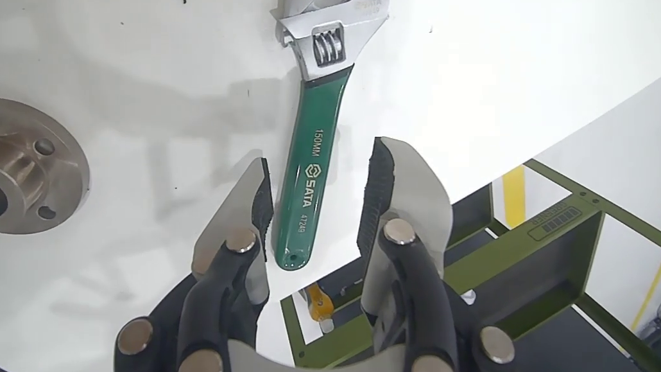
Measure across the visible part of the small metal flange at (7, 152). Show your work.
True size ≈ 4.9 cm
Edges: (7, 99), (7, 232)
Size in pixels = 232 − 99 = 133 px
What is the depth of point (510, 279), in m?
0.662
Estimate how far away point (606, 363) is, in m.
0.766
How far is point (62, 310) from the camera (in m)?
0.159
